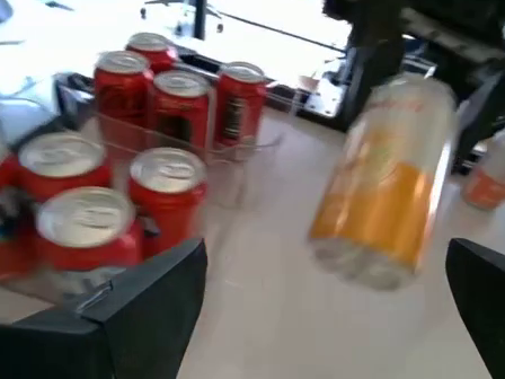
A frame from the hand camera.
1. How far left/right must the TCP travel to sit in line with the red soda can at (88, 238)? (Unit: meters) A rough figure will do.
left 0.14
2. How much reach is still needed along the approach axis to get level with the red soda can at (88, 238)? (Unit: meters) A rough figure will do.
0.11
